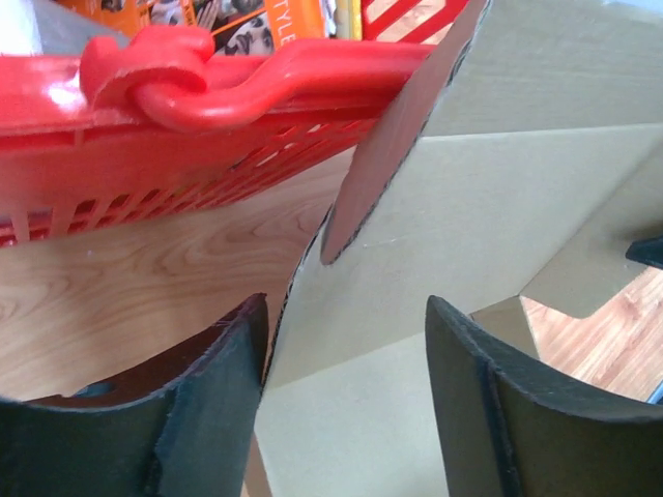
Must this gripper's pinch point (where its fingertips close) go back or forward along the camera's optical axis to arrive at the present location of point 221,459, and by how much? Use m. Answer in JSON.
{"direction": "back", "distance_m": 0.055}

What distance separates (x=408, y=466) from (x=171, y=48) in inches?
14.75

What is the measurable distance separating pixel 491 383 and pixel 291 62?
77 millimetres

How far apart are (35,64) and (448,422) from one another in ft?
0.382

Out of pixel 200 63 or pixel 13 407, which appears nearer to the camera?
pixel 13 407

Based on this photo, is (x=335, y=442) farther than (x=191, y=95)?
Yes

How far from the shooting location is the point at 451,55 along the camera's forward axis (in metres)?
0.106

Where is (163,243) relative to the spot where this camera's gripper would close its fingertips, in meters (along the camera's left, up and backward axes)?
(0.121, 0.022, -0.164)

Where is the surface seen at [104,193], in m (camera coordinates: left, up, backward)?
(0.097, 0.024, -0.194)

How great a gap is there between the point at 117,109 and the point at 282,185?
0.941 feet

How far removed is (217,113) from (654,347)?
28.40 inches

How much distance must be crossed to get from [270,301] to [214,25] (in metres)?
0.191

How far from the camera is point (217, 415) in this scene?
9.1 cm

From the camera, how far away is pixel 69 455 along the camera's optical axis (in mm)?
49

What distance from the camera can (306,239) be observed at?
1.211 ft

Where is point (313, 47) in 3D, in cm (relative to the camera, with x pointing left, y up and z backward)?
(0.4, 4.5, -10.0)

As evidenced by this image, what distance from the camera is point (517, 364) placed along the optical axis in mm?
88

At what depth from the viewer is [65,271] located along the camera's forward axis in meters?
0.281

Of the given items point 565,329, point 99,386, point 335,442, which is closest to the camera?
point 99,386

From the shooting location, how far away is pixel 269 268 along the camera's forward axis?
0.348 m

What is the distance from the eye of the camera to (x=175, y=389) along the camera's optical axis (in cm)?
7.4

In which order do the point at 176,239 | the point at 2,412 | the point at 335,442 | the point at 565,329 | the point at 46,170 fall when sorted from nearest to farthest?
the point at 2,412
the point at 46,170
the point at 176,239
the point at 335,442
the point at 565,329

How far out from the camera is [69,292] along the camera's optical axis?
280 mm

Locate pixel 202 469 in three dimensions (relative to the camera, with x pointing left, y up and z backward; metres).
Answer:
(0.024, -0.041, -0.082)

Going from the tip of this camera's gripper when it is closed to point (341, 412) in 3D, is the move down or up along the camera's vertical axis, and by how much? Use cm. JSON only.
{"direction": "down", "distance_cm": 11.1}

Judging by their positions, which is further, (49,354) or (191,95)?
(49,354)

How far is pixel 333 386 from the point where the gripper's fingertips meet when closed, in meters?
0.222
